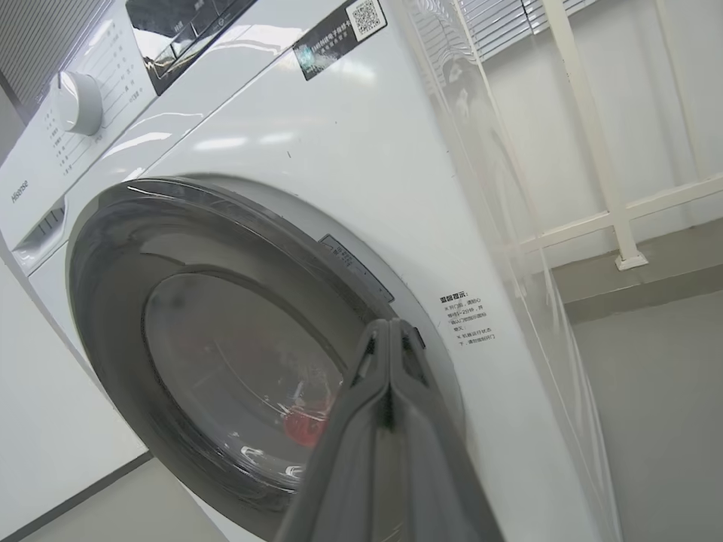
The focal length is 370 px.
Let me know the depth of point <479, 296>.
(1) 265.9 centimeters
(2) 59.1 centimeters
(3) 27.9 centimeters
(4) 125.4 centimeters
3

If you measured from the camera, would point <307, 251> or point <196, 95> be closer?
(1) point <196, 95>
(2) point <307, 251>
2

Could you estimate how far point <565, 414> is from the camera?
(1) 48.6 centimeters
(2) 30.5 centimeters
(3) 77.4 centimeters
2

